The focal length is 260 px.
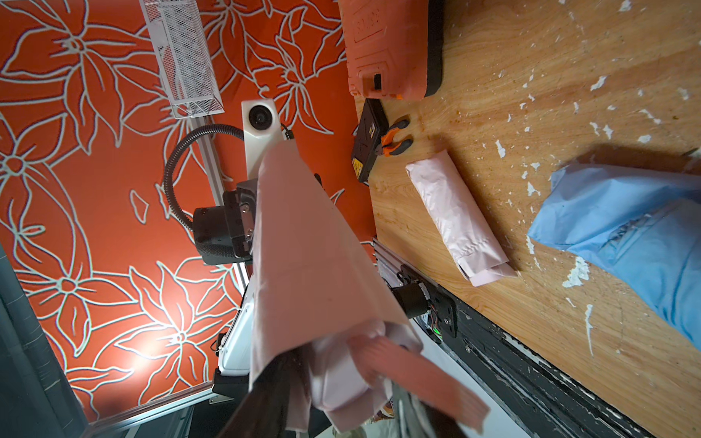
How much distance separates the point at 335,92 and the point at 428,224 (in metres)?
0.48

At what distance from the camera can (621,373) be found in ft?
0.77

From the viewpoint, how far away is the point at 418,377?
2.82 inches

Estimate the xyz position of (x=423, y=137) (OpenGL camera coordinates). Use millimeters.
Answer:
(124, 130, -440)

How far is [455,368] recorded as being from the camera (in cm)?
51.5

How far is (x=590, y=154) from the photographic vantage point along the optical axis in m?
0.22

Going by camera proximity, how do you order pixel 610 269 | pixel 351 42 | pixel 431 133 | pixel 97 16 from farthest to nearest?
pixel 97 16 → pixel 351 42 → pixel 431 133 → pixel 610 269

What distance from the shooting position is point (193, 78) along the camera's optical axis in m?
0.60

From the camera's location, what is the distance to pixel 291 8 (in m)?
0.68

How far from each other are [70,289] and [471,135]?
0.98 meters

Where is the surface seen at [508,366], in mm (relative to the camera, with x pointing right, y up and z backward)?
(225, -196, -376)

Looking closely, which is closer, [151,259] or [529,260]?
[529,260]

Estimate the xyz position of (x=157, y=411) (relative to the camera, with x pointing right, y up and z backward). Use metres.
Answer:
(-0.567, -0.528, -0.740)

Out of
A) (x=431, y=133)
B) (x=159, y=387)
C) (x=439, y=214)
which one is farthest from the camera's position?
(x=159, y=387)

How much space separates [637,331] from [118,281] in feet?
3.19

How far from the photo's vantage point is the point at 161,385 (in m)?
0.75

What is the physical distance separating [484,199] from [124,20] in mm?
868

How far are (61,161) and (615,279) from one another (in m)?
1.01

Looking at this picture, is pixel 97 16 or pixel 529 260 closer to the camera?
pixel 529 260

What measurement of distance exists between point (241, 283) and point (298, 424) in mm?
745

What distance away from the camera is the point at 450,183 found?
1.152ft

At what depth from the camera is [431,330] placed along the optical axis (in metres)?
0.57
